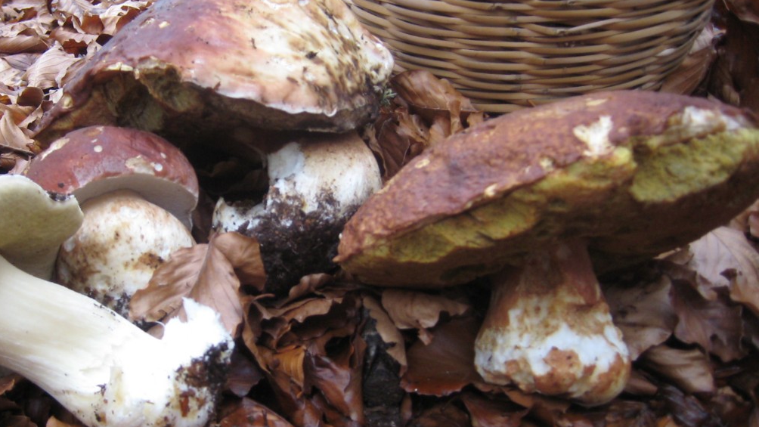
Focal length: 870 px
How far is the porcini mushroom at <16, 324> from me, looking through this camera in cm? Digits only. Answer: 36.3
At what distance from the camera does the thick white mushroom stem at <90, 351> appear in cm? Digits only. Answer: 36.8
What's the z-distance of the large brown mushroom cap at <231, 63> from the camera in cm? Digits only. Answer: 39.0
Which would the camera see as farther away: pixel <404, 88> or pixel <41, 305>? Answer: pixel <404, 88>
